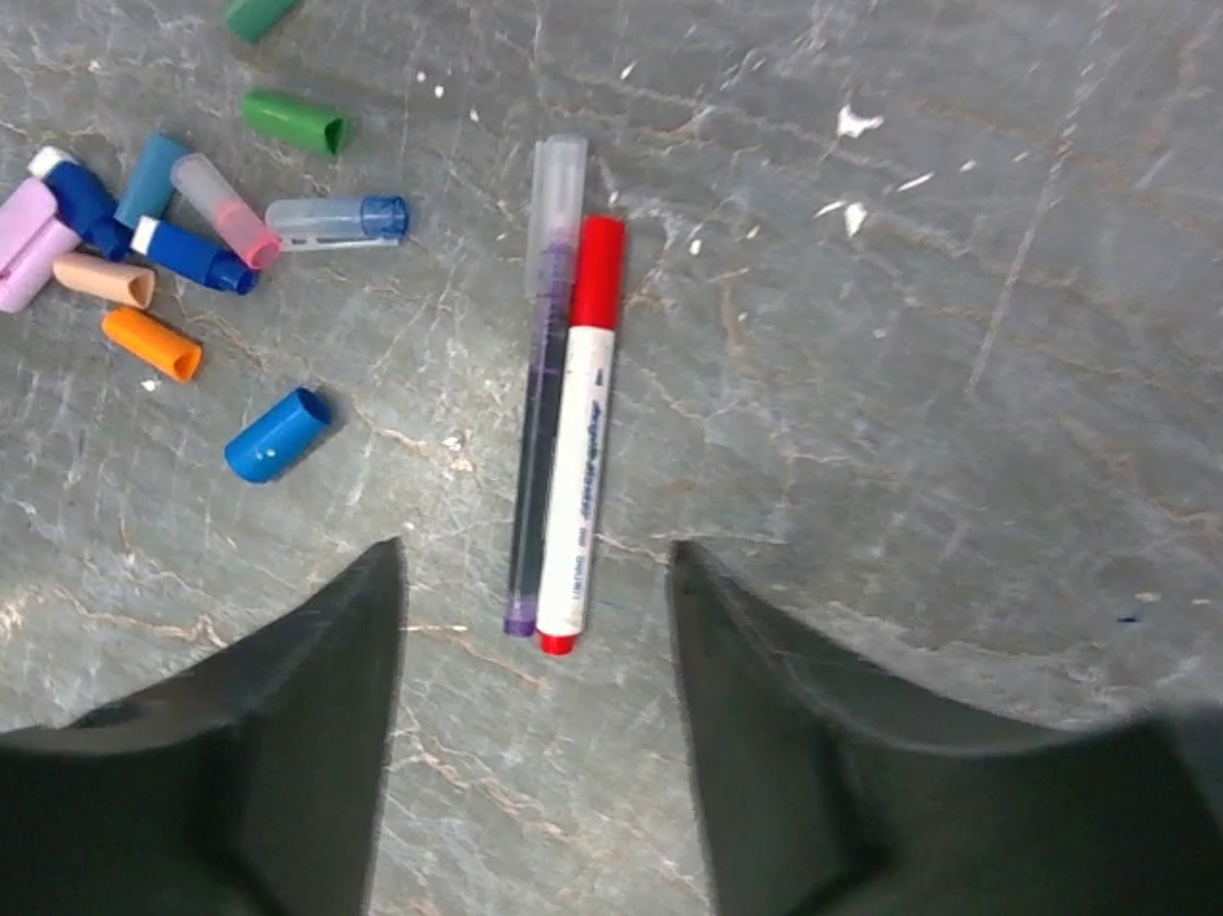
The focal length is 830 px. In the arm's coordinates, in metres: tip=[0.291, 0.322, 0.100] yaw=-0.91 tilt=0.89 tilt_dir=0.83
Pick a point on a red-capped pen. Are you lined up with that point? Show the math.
Red-capped pen: at (576, 463)
Where the gripper would land if lowered vertically: (607, 517)
Gap right in the image ≈ -0.008 m
Gap up in the image ≈ 0.015 m
Image right, in the arm's axes = (cos(yaw), sin(yaw)) = (cos(-0.91), sin(-0.91)) = (0.614, -0.790)
Image up, in the arm's axes = (-sin(yaw), cos(yaw)) = (0.790, 0.614)
Move = gap right × image right + gap up × image up = -0.008 × (0.614, -0.790) + 0.015 × (0.790, 0.614) = (0.007, 0.016) m
New position = tip + move = (0.291, 0.322) + (0.007, 0.016) = (0.298, 0.338) m
Length of the move = √(0.007² + 0.016²) = 0.017 m
Lined up (within 0.02 m)? 0.017 < 0.02, so yes
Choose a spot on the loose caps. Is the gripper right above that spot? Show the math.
Loose caps: at (150, 231)
Where the gripper would land if lowered vertically: (607, 517)
Gap right in the image ≈ -0.141 m
Gap up in the image ≈ 0.086 m
Image right, in the arm's axes = (cos(yaw), sin(yaw)) = (cos(-0.91), sin(-0.91)) = (0.614, -0.790)
Image up, in the arm's axes = (-sin(yaw), cos(yaw)) = (0.790, 0.614)
Move = gap right × image right + gap up × image up = -0.141 × (0.614, -0.790) + 0.086 × (0.790, 0.614) = (-0.019, 0.164) m
New position = tip + move = (0.291, 0.322) + (-0.019, 0.164) = (0.272, 0.486) m
Length of the move = √((-0.019)² + 0.164²) = 0.165 m
Lined up (within 0.02 m)? 0.165 ≥ 0.02, so no
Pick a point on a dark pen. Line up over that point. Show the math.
Dark pen: at (534, 425)
Where the gripper would land if lowered vertically: (607, 517)
Gap right in the image ≈ -0.020 m
Gap up in the image ≈ 0.026 m
Image right, in the arm's axes = (cos(yaw), sin(yaw)) = (cos(-0.91), sin(-0.91)) = (0.614, -0.790)
Image up, in the arm's axes = (-sin(yaw), cos(yaw)) = (0.790, 0.614)
Move = gap right × image right + gap up × image up = -0.020 × (0.614, -0.790) + 0.026 × (0.790, 0.614) = (0.008, 0.032) m
New position = tip + move = (0.291, 0.322) + (0.008, 0.032) = (0.299, 0.354) m
Length of the move = √(0.008² + 0.032²) = 0.033 m
Lined up before moving (within 0.02 m)? 0.033 ≥ 0.02, so no
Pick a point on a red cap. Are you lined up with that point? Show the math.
Red cap: at (601, 269)
Where the gripper would land if lowered vertically: (607, 517)
Gap right in the image ≈ 0.000 m
Gap up in the image ≈ 0.068 m
Image right, in the arm's axes = (cos(yaw), sin(yaw)) = (cos(-0.91), sin(-0.91)) = (0.614, -0.790)
Image up, in the arm's axes = (-sin(yaw), cos(yaw)) = (0.790, 0.614)
Move = gap right × image right + gap up × image up = 0.000 × (0.614, -0.790) + 0.068 × (0.790, 0.614) = (0.054, 0.042) m
New position = tip + move = (0.291, 0.322) + (0.054, 0.042) = (0.345, 0.364) m
Length of the move = √(0.054² + 0.042²) = 0.068 m
Lined up (within 0.02 m)? 0.068 ≥ 0.02, so no
